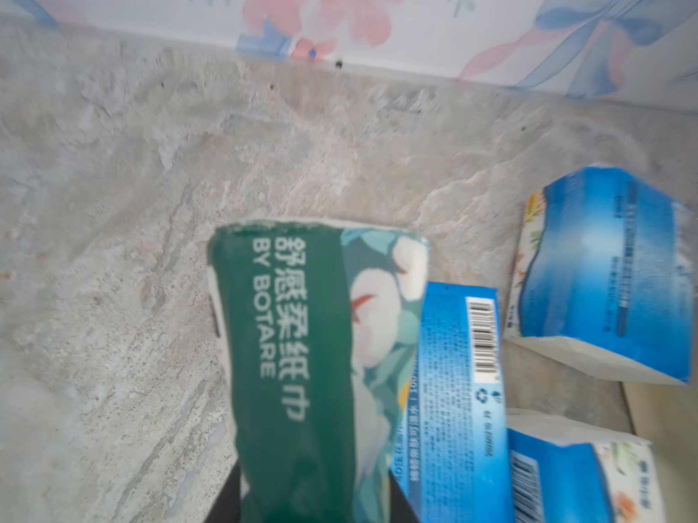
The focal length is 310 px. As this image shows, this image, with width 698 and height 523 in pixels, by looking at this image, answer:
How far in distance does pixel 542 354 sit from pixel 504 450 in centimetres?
11.8

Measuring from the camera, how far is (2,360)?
0.174 m

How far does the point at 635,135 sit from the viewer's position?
377 millimetres

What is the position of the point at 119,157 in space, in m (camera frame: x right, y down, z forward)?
(-0.181, -0.077, 0.222)

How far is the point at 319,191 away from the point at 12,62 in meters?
0.265

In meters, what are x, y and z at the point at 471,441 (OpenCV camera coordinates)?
(0.066, 0.092, 0.174)

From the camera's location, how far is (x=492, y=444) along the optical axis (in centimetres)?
17.7

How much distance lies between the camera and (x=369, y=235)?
0.069 meters

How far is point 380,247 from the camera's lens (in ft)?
0.229

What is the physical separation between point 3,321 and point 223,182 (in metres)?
0.175

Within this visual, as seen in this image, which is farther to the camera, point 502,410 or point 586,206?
point 586,206

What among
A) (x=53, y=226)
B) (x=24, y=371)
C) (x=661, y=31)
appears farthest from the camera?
(x=661, y=31)

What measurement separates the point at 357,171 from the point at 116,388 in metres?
0.242

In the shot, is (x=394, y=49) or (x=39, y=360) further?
(x=394, y=49)

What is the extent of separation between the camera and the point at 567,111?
36.2cm

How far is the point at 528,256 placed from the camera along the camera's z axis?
0.276 meters

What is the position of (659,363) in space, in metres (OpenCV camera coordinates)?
(0.199, 0.062, 0.223)

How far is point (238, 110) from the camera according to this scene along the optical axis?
259 mm

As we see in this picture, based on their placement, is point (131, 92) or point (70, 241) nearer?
point (70, 241)

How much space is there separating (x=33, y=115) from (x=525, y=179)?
0.430 m

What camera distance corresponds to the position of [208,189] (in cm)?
23.6

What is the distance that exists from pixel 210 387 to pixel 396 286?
19.1 cm

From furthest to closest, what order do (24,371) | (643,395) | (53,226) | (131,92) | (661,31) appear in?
(661,31), (643,395), (131,92), (53,226), (24,371)
